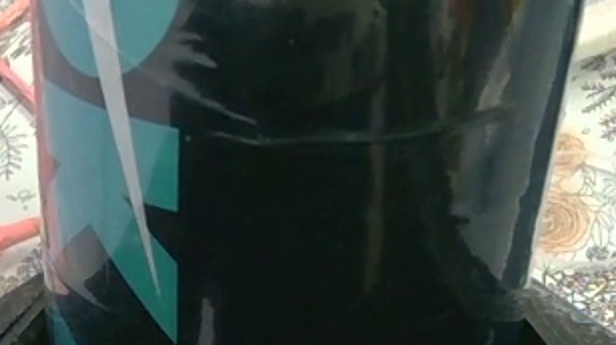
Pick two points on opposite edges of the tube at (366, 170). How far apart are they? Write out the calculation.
Actual size ≈ 5.6 cm
Endpoints: (41, 170), (544, 170)
Size in pixels = 544 − 41 = 503 px
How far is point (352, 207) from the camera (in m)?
0.084
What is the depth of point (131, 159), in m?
0.086
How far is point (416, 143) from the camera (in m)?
0.083
